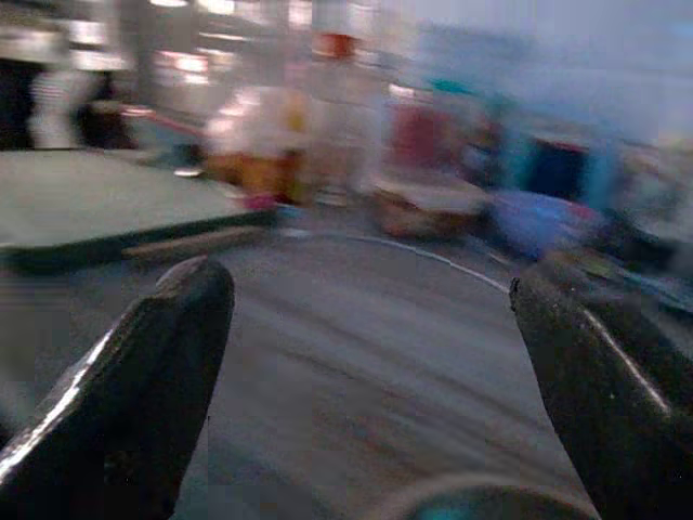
Estimate how far pixel x=321, y=504 lies from pixel x=663, y=184 in the physical scene. [inches] No need to be exact. Leave out the unit. 22
Which of pixel x=313, y=115 and pixel x=324, y=329 is at the front, depth-wise? pixel x=324, y=329
For the log: distance between pixel x=458, y=387 and pixel x=324, y=329 in inches? No need to be exact. Leave out the unit. 4
Which is closer to the camera if you compare pixel x=321, y=504 and pixel x=402, y=419? pixel x=321, y=504
Report the depth value at pixel x=663, y=184. [inches] No need to be exact. Leave out the unit. 21
Give me the range from the camera to pixel x=212, y=360. [inches] No need to be exact. Leave out the unit. 3
From the camera, how far is pixel x=458, y=387 in inches? No need to be exact. Leave out the unit. 10
